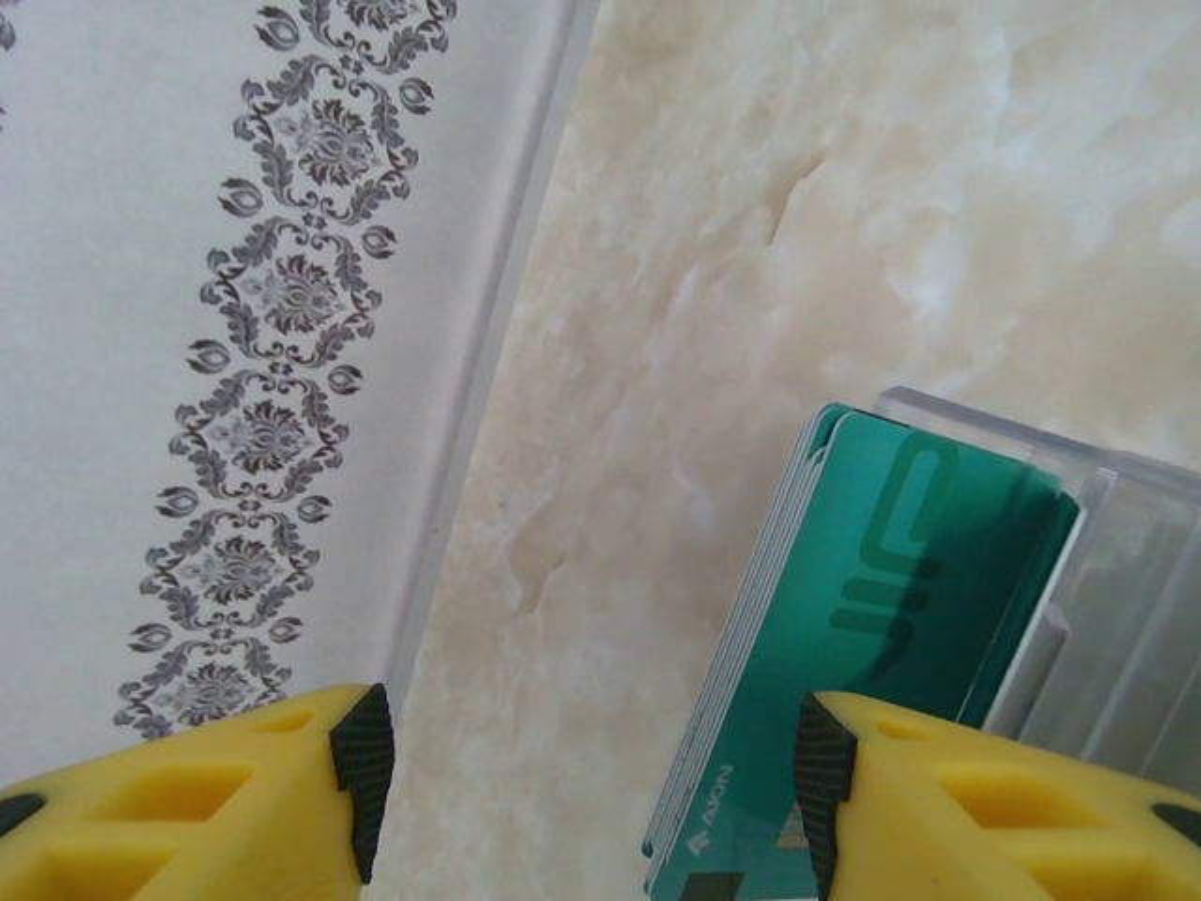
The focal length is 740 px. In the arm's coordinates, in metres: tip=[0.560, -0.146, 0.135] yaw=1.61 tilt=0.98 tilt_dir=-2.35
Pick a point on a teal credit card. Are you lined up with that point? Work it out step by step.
Teal credit card: at (924, 552)
Where the gripper would land if it went straight down: (755, 700)
Gap right in the image ~ 0.021 m
Gap up in the image ~ 0.024 m
Image right, in the arm's axes = (cos(yaw), sin(yaw)) = (cos(1.61), sin(1.61)) = (-0.039, 0.999)
Image up, in the arm's axes = (-sin(yaw), cos(yaw)) = (-0.999, -0.039)
Move = gap right * image right + gap up * image up = 0.021 * (-0.039, 0.999) + 0.024 * (-0.999, -0.039) = (-0.025, 0.020) m
Goal = tip + move = (0.560, -0.146) + (-0.025, 0.020) = (0.535, -0.126) m
Distance to move = sqrt((-0.025)**2 + 0.020**2) = 0.032 m
Lined up (within 0.02 m)? 0.032 >= 0.02, so no
